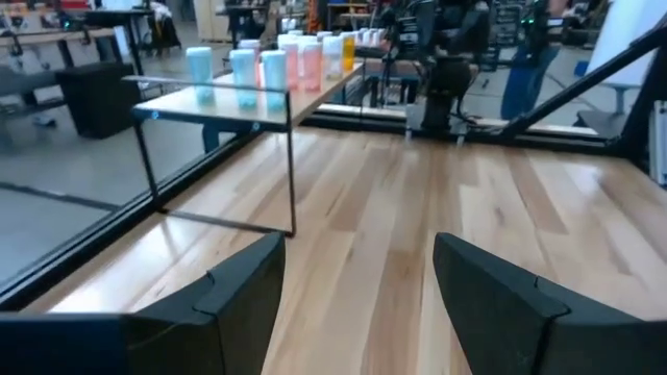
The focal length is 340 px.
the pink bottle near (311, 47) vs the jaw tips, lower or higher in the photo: higher
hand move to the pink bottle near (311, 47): 4 cm left, 8 cm up and 39 cm forward
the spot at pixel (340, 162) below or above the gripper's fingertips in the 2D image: above
